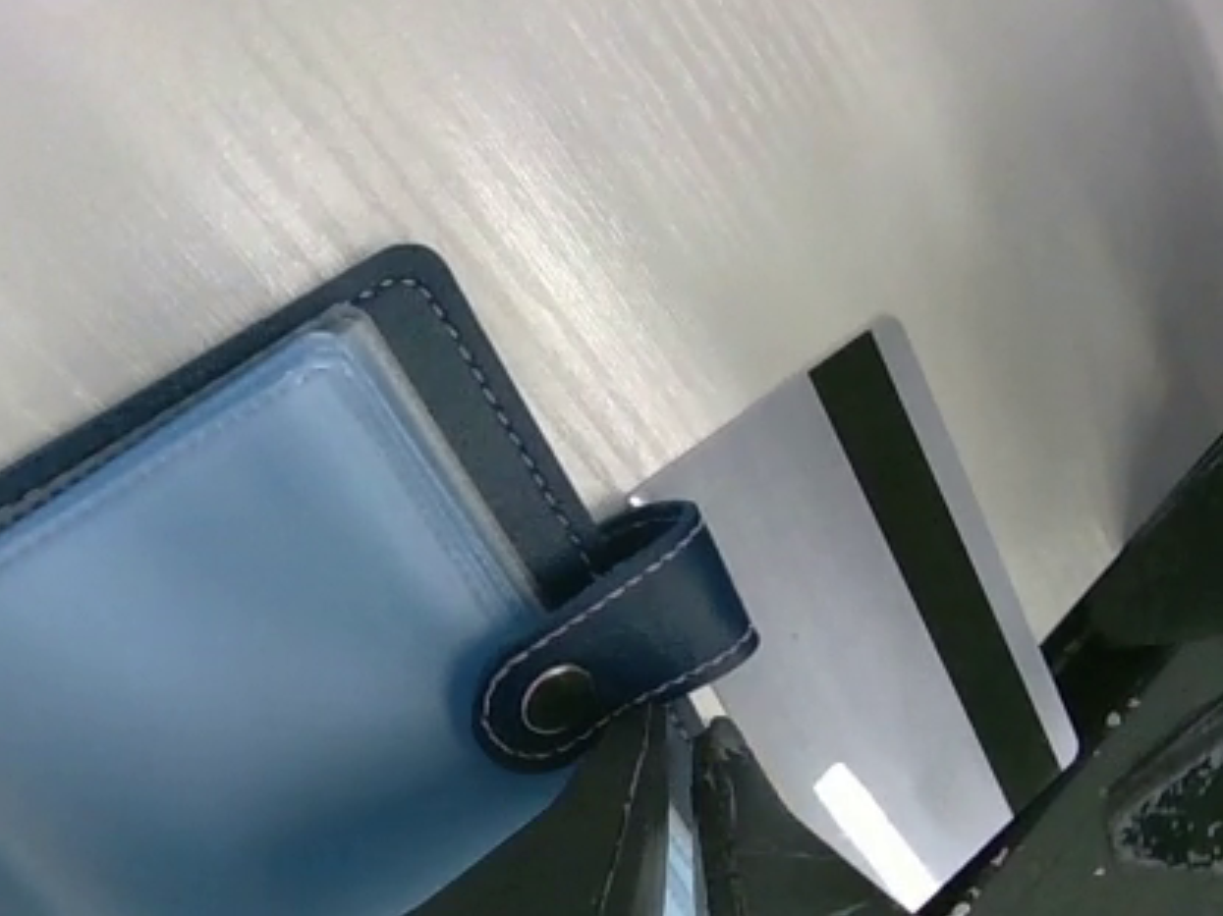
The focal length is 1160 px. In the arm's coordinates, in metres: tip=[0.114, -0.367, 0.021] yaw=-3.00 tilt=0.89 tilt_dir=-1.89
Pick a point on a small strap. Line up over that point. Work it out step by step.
Small strap: at (658, 625)
Going straight down, the gripper lands at: (630, 731)
Gap right in the picture ≈ -0.005 m (as if seen from straight overhead; perspective puts the point's pixel right of the landing spot)
Gap up in the picture ≈ 0.017 m
Picture right, in the arm's axes = (cos(yaw), sin(yaw)) = (cos(-3.00), sin(-3.00)) = (-0.990, -0.141)
Picture up, in the arm's axes = (-sin(yaw), cos(yaw)) = (0.141, -0.990)
Move = gap right * picture right + gap up * picture up = -0.005 * (-0.990, -0.141) + 0.017 * (0.141, -0.990) = (0.007, -0.016) m
Target = tip + move = (0.114, -0.367) + (0.007, -0.016) = (0.121, -0.383) m
Length of the move = sqrt(0.007^2 + (-0.016)^2) = 0.017 m
Lined up before the move (within 0.02 m)? 0.017 < 0.02, so yes
